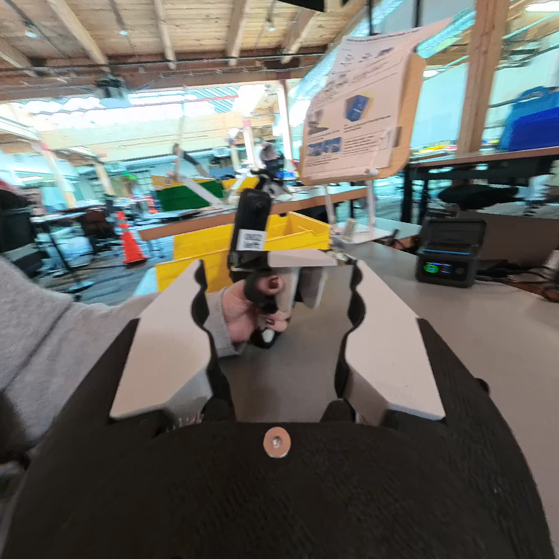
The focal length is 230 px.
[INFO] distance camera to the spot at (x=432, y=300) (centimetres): 33.0
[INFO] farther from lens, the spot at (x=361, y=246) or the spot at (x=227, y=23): spot at (x=227, y=23)
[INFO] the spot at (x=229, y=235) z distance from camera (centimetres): 54.9
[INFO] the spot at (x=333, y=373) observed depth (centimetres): 24.3
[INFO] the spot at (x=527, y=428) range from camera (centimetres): 17.1
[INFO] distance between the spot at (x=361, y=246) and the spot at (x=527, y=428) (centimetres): 44.8
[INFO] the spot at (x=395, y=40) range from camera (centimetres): 61.2
